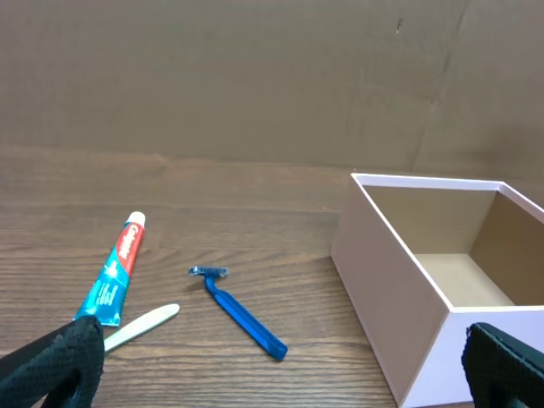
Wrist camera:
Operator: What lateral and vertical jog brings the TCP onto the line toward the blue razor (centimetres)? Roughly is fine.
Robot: left 1 cm and down 16 cm
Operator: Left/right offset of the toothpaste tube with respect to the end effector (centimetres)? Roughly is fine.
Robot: left 15 cm
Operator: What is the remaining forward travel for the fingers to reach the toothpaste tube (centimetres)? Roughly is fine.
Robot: 16 cm
